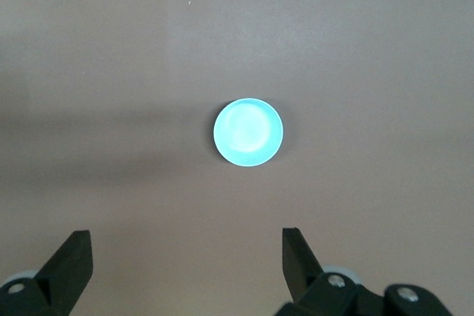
Question: Figure out whether the light blue bowl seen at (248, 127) lies left or right of the hand.
Answer: right

